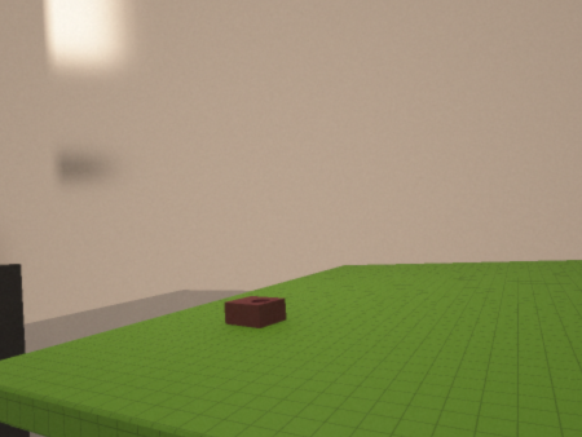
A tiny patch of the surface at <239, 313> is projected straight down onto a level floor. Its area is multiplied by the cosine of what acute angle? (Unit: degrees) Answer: 90
